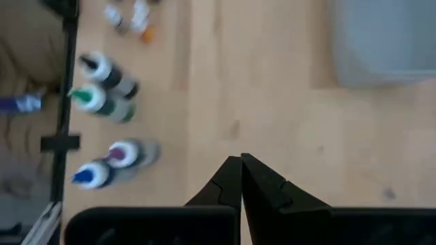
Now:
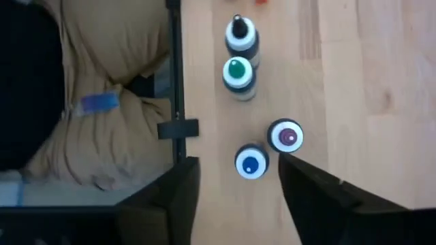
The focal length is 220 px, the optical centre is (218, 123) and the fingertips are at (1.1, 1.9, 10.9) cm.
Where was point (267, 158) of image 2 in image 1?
[112, 169]
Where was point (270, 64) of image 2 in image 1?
[150, 92]
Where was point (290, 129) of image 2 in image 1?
[121, 149]
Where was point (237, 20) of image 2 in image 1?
[85, 57]
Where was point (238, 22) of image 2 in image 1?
[87, 59]
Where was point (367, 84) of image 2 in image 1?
[222, 115]
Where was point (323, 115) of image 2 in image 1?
[186, 137]
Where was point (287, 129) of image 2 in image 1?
[118, 149]
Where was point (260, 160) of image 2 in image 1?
[97, 172]
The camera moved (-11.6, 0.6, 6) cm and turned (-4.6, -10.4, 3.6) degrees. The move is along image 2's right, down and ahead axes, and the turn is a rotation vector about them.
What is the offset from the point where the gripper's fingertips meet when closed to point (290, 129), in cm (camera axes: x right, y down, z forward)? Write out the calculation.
Same point in image 1: (121, 149)
Lens distortion: small
Without the rotation = (121, 149) rotated by (4.6, 10.4, -3.6) degrees = (167, 135)
Disparity in x = 167 - 290 = -123 px
Pixels from centre = 167 - 218 = -51 px
Depth = (focal length × move right - pixels from centre × move ahead) / disparity = (220 × (-11.6) - (-51) × 6) / (-123) = (-2552 - (-306)) / (-123) = -2246 / (-123) = 18.3 cm
Right of the camera = (x - centre x) × depth / focal length = (290 - 218) × 18.3 / 220 = 6.0 cm
Down from the camera = (y - centre y) × depth / focal length = (129 - 123) × 18.3 / 220 = 0.5 cm
Offset = (right, down, depth) - fingertips = (6.0, 0.5, 18.3) - (1.1, 1.9, 10.9) = (4.9, -1.4, 7.4) cm
Is that point where the fingertips would close? no
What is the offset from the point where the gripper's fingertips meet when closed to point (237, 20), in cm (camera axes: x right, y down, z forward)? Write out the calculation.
Same point in image 1: (85, 57)
Lens distortion: small
Without the rotation = (85, 57) rotated by (4.6, 10.4, -3.6) degrees = (128, 51)
Disparity in x = 128 - 237 = -109 px
Pixels from centre = 128 - 218 = -90 px
Depth = (focal length × move right - pixels from centre × move ahead) / disparity = (220 × (-11.6) - (-90) × 6) / (-109) = (-2552 - (-540)) / (-109) = -2012 / (-109) = 18.5 cm
Right of the camera = (x - centre x) × depth / focal length = (237 - 218) × 18.5 / 220 = 1.6 cm
Down from the camera = (y - centre y) × depth / focal length = (20 - 123) × 18.5 / 220 = -8.7 cm
Offset = (right, down, depth) - fingertips = (1.6, -8.7, 18.5) - (1.1, 1.9, 10.9) = (0.5, -10.6, 7.6) cm
Is that point where the fingertips would close? no
